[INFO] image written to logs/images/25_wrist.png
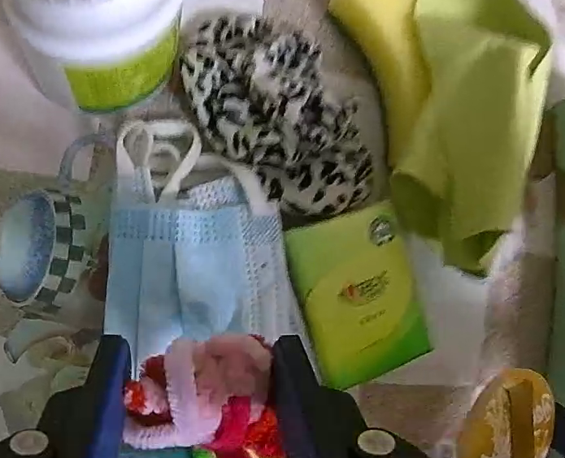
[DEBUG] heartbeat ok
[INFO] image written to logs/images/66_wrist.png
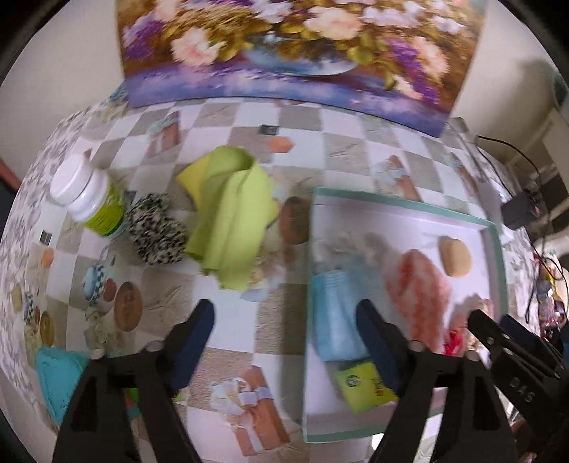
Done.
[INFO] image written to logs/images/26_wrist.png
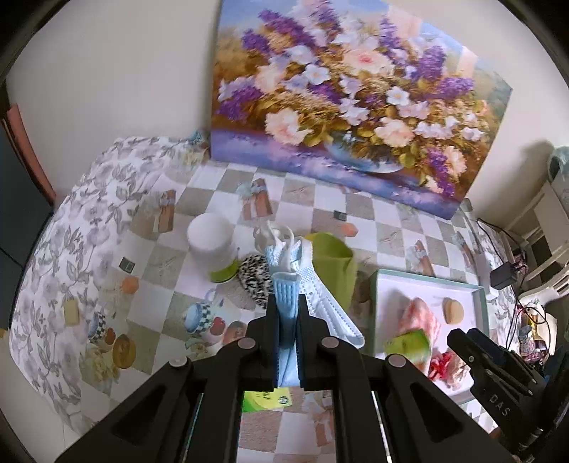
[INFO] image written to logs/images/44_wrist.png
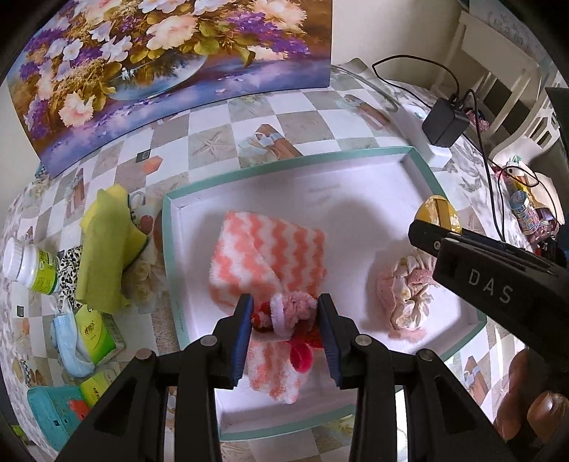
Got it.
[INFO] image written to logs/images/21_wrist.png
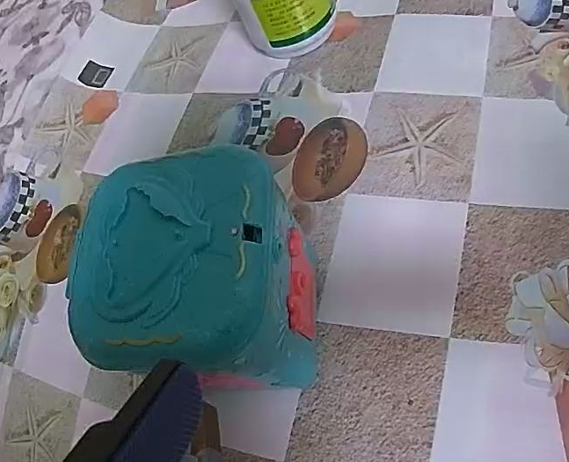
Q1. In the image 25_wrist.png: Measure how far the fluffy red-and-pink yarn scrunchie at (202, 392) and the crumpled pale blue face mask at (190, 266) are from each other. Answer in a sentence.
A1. The 3D distance between the fluffy red-and-pink yarn scrunchie at (202, 392) and the crumpled pale blue face mask at (190, 266) comes to 2.9 inches.

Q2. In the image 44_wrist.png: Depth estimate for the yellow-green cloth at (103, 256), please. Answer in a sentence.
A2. The distance between the lens and the yellow-green cloth at (103, 256) is 5.8 inches.

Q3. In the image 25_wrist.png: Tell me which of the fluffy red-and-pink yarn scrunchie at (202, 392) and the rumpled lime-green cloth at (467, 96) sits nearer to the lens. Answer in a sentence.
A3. Between the fluffy red-and-pink yarn scrunchie at (202, 392) and the rumpled lime-green cloth at (467, 96), the lens is nearest to the fluffy red-and-pink yarn scrunchie.

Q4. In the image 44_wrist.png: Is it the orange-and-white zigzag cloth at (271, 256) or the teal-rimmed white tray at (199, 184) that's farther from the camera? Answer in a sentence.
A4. Of the orange-and-white zigzag cloth at (271, 256) and the teal-rimmed white tray at (199, 184), the camera is farther from the teal-rimmed white tray.

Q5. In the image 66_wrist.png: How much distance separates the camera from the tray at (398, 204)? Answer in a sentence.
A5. The estimated depth of the tray at (398, 204) from the camera is 8.4 inches.

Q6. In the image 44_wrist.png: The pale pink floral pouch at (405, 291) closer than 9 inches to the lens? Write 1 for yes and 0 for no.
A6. 1

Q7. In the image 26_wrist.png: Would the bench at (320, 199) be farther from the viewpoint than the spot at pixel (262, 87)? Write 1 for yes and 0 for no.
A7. 1

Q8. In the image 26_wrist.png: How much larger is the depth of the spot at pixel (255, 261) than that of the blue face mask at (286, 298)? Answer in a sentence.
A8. The spot at pixel (255, 261) is farther from the camera than the blue face mask at (286, 298) by 7.8 inches.

